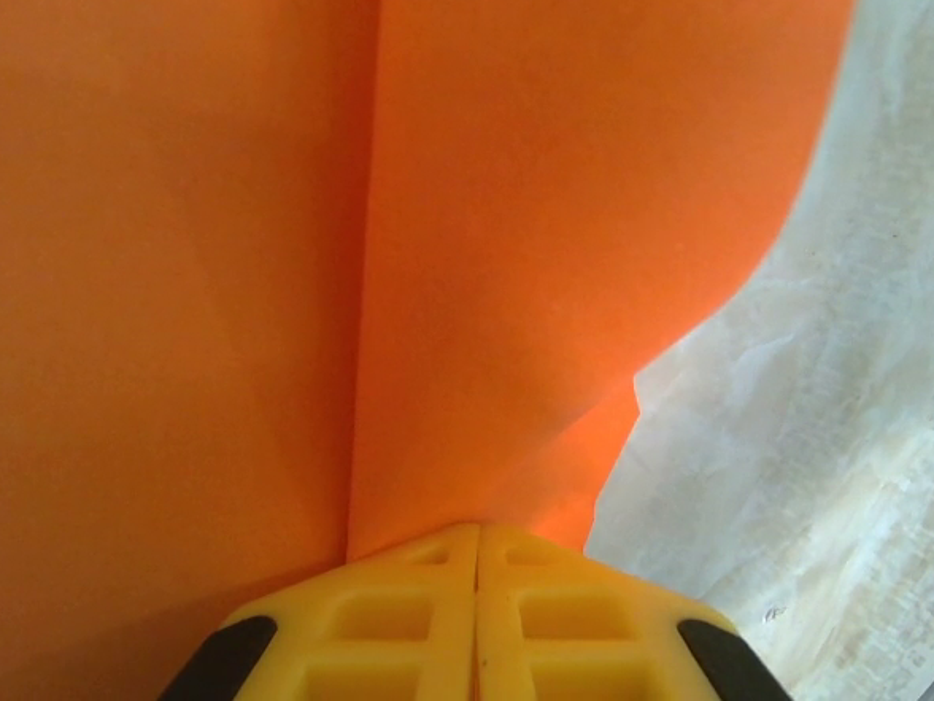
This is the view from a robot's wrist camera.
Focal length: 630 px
You're looking through the wrist camera. How would you move to aim straight at the paper seen at (497, 224), in millimeters? Answer in a sentence.
To center the paper seen at (497, 224) on the tool axis, the gripper moves 2 mm right and 50 mm up.
How far into the scene is the paper seen at (497, 224), counting from the camera, in millimeters? Answer in a sentence.
From the lens, the paper seen at (497, 224) is about 75 mm away.
